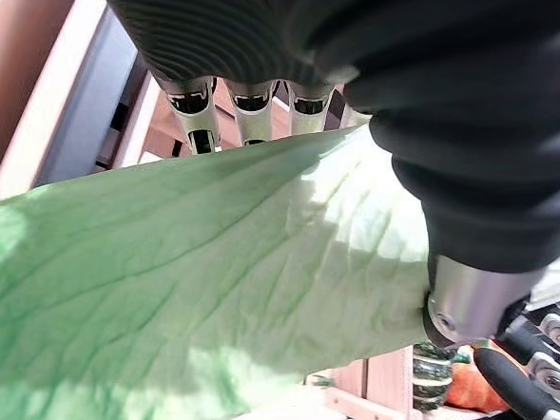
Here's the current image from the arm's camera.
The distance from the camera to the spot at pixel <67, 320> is 11cm.
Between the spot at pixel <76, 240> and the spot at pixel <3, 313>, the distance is 3cm.
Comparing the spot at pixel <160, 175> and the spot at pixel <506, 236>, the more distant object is the spot at pixel <160, 175>.
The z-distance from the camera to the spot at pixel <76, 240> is 12cm.
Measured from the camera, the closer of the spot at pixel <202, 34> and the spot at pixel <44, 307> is the spot at pixel <202, 34>.
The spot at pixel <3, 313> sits 11cm from the camera.
